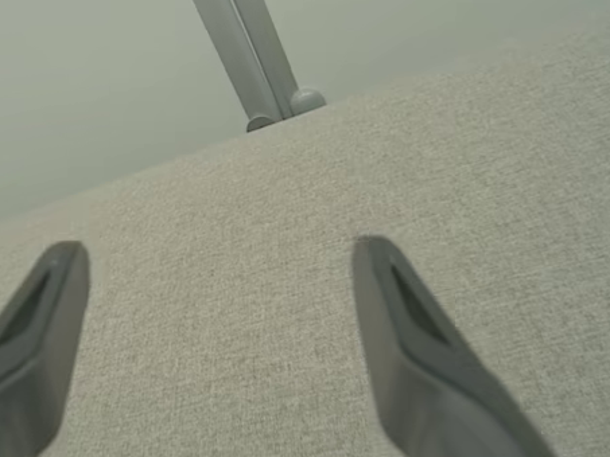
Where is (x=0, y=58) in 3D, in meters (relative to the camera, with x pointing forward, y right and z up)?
(0.750, -0.363, 0.205)

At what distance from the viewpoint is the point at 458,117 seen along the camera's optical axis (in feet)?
1.28

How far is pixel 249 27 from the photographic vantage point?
0.76 m

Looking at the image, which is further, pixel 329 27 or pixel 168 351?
pixel 329 27

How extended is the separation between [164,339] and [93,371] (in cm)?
3.9

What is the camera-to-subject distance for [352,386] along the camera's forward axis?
0.861ft

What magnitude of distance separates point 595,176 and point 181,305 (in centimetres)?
19.8

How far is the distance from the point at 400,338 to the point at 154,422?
0.21 metres

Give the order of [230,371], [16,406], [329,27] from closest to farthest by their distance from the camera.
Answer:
[16,406] < [230,371] < [329,27]

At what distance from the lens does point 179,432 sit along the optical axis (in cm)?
27.1

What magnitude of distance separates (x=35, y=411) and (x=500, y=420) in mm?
55

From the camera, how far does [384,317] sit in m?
0.10

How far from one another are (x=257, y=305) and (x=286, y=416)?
6.6 centimetres

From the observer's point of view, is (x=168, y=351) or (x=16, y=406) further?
(x=168, y=351)

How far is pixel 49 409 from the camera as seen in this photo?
0.08m

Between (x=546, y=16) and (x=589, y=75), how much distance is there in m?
0.42

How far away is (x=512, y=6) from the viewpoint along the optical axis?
2.472ft

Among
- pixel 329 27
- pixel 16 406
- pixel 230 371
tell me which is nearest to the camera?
pixel 16 406

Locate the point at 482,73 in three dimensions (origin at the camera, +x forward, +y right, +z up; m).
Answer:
(0.433, 0.109, 0.097)

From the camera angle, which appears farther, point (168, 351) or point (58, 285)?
point (168, 351)

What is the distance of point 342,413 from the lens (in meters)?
0.26

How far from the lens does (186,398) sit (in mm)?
284

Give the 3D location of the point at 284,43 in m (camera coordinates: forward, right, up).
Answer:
(0.771, -0.023, 0.214)
